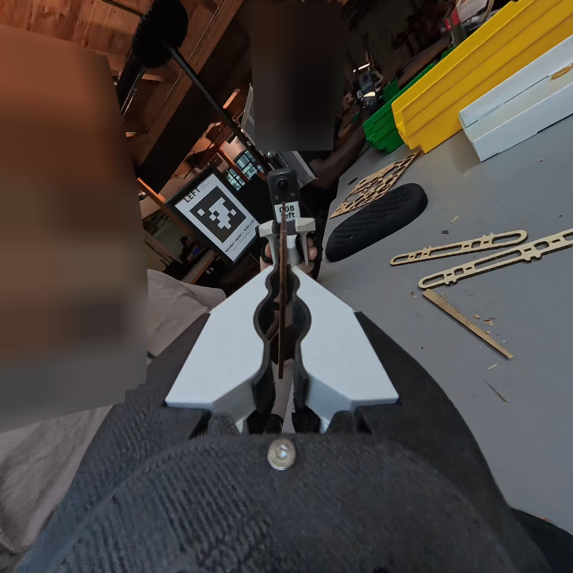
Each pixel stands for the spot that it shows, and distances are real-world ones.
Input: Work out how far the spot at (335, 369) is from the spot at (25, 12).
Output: 4254 millimetres
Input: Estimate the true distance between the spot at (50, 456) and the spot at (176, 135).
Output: 6134 millimetres
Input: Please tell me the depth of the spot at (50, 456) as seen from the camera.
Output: 223 millimetres
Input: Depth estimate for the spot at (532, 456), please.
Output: 122 millimetres
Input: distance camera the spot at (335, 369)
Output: 73 millimetres
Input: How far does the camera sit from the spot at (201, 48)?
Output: 4040 millimetres
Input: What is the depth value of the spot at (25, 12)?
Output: 2291 millimetres
